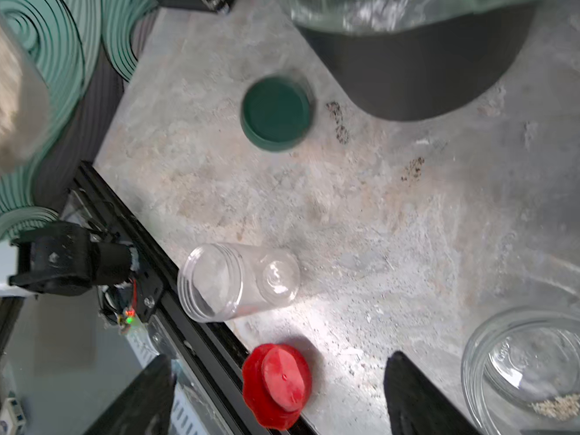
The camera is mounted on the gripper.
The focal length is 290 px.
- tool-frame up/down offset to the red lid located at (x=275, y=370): 8 in down
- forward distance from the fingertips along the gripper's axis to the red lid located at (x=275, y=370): 6 in
